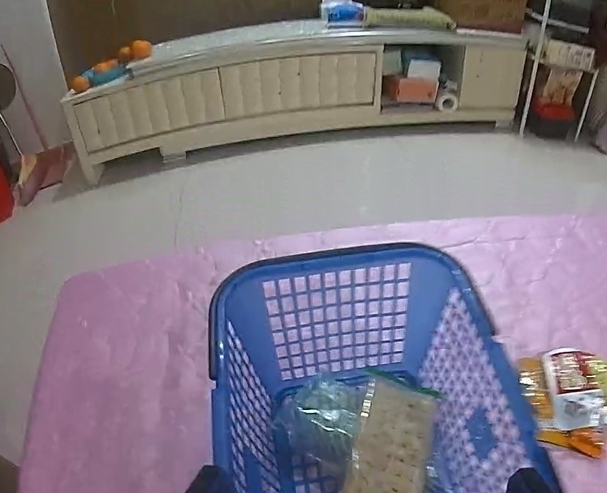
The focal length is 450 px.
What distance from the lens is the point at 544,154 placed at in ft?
5.217

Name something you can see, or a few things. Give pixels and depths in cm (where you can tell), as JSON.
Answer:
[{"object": "blue basket", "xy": [243, 416]}, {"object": "cracker pack", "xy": [391, 455], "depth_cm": 28.0}]

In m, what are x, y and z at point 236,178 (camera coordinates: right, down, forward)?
(-0.230, -0.241, 1.526)

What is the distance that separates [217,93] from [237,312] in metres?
1.364

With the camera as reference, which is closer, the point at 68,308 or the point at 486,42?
the point at 68,308

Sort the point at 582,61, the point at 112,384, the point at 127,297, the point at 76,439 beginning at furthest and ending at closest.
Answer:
the point at 582,61
the point at 127,297
the point at 112,384
the point at 76,439

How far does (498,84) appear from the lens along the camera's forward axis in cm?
160.1

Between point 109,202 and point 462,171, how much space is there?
1246 mm

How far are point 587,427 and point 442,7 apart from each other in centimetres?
167.1

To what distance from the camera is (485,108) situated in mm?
1673

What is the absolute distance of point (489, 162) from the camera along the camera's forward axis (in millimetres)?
1532

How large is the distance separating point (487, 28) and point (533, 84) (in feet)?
0.968

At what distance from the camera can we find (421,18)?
1.444 meters

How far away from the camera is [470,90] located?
161.6cm

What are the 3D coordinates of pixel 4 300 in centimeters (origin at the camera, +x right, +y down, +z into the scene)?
(-98.4, 10.8, 122.1)

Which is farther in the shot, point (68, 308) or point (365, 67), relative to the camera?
point (365, 67)

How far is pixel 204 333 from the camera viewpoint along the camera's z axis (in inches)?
17.48

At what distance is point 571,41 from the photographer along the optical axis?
4.641ft
